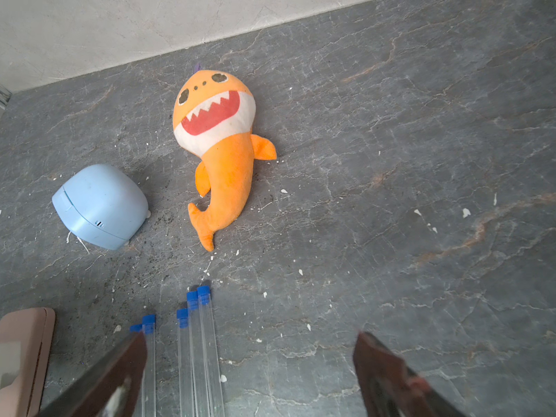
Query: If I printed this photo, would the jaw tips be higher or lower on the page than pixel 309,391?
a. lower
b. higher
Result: b.
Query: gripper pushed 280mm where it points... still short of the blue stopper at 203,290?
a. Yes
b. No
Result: b.
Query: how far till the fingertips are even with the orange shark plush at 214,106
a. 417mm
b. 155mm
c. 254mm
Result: c.
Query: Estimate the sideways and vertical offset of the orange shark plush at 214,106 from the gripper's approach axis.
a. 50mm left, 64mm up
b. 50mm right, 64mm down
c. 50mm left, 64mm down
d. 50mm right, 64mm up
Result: a.
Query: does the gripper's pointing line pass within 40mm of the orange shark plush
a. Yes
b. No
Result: b.
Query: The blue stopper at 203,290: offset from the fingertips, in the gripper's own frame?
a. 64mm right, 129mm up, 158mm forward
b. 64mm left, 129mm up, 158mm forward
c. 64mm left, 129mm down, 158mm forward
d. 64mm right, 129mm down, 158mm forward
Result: c.
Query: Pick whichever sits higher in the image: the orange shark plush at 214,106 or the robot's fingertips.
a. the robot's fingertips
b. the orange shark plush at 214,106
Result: b.
